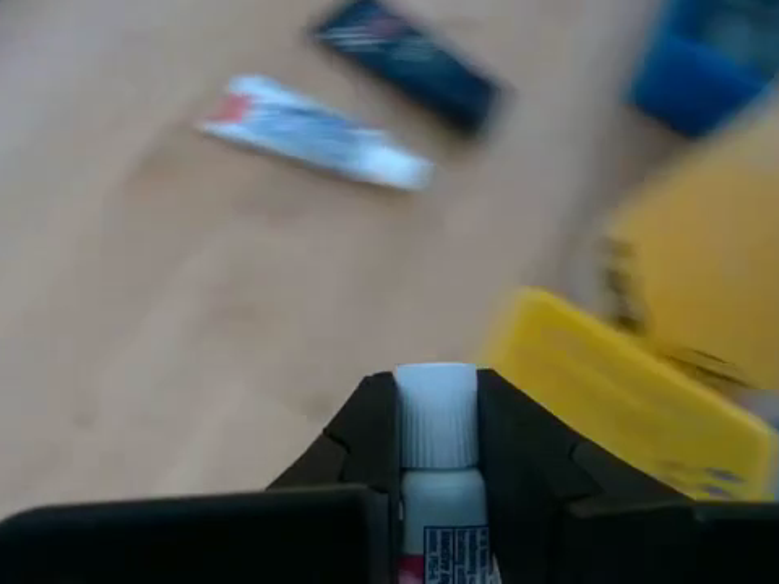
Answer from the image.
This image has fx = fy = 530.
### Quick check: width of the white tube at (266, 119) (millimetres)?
29 mm

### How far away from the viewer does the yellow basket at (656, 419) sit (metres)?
0.218 m

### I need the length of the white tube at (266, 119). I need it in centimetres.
10.5 cm

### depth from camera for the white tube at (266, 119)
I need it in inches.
9.8 in

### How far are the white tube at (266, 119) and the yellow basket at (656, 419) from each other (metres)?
0.220 m

